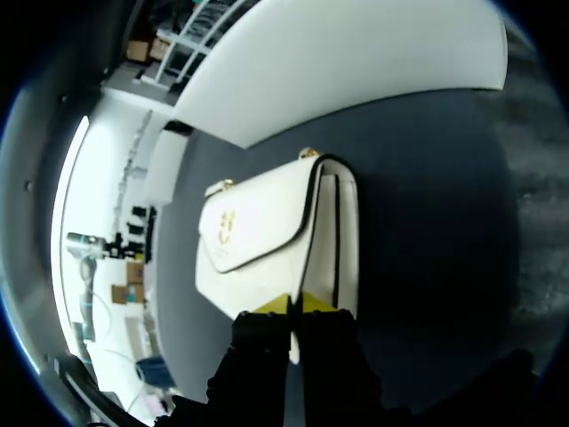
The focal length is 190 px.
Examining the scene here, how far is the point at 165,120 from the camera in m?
2.543

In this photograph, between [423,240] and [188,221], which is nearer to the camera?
[423,240]

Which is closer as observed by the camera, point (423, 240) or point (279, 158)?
point (423, 240)

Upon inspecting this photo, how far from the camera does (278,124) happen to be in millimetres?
236

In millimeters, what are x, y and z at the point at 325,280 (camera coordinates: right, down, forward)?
(23, 42, 130)

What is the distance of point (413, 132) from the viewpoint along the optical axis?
0.128 meters

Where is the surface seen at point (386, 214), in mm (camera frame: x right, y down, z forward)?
(74, -5, 139)

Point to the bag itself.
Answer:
[275, 240]

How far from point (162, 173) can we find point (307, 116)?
72.3cm

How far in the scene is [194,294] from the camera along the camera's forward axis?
14.61 inches

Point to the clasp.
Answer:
(223, 224)

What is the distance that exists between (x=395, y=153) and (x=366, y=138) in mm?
34

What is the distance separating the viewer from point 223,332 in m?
0.266

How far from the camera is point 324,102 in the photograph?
0.608 ft

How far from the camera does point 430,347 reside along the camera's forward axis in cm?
9.0

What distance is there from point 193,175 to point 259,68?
1.519ft

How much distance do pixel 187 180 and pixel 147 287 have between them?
103.16 inches

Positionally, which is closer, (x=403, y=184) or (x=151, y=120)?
(x=403, y=184)

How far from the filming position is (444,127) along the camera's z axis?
0.108 metres
